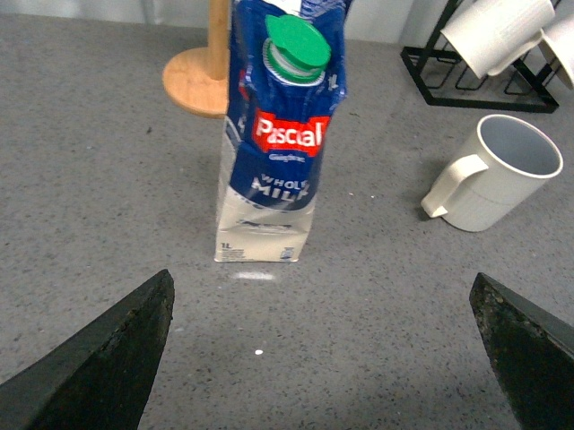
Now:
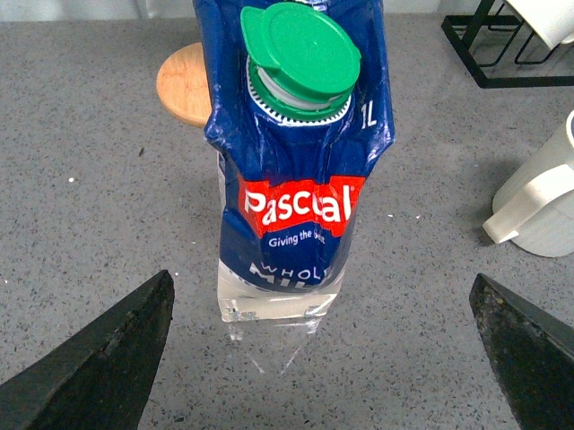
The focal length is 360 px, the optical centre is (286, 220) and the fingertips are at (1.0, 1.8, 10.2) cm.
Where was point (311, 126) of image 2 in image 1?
[300, 86]
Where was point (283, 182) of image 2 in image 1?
[282, 119]
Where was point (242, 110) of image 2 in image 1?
[261, 73]
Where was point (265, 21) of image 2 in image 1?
[279, 23]
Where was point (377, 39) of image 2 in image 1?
[339, 41]
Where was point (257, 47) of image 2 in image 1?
[275, 36]
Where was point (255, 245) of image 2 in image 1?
[260, 160]
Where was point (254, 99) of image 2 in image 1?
[268, 68]
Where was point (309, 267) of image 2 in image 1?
[293, 180]
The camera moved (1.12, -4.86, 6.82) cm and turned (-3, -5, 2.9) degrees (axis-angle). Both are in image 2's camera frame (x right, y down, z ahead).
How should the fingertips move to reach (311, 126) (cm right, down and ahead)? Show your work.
In image 1: (300, 86)
Lens distortion: small
Without the rotation = (300, 86) rotated by (3, 5, -2.9) degrees = (325, 62)
Disparity in y = 62 − 126 = -64 px
Pixels from centre = 62 − 220 = -158 px
Depth = (focal length × move down − pixels from centre × move ahead) / disparity = (360 × (-4.86) − (-158) × 6.82) / (-64) = (-1749.6 − (-1077.56)) / (-64) = -672.04 / (-64) = 10.5 cm
Right of the camera = (x − centre x) × depth / focal length = (311 − 286) × 10.5 / 360 = 0.7 cm
Down from the camera = (y − centre y) × depth / focal length = (126 − 220) × 10.5 / 360 = -2.7 cm
Offset = (right, down, depth) − fingertips = (0.7, -2.7, 10.5) − (1.0, 1.8, 10.2) = (-0.3, -4.5, 0.3) cm
Between the fingers? no
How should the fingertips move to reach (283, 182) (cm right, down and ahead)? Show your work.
In image 1: (282, 119)
Lens distortion: small
Without the rotation = (282, 119) rotated by (3, 5, -2.9) degrees = (308, 98)
Disparity in y = 98 − 182 = -84 px
Pixels from centre = 98 − 220 = -122 px
Depth = (focal length × move down − pixels from centre × move ahead) / disparity = (360 × (-4.86) − (-122) × 6.82) / (-84) = (-1749.6 − (-832.04)) / (-84) = -917.56 / (-84) = 10.9 cm
Right of the camera = (x − centre x) × depth / focal length = (283 − 286) × 10.9 / 360 = -0.1 cm
Down from the camera = (y − centre y) × depth / focal length = (182 − 220) × 10.9 / 360 = -1.2 cm
Offset = (right, down, depth) − fingertips = (-0.1, -1.2, 10.9) − (1.0, 1.8, 10.2) = (-1.1, -3.0, 0.7) cm
Between the fingers? no
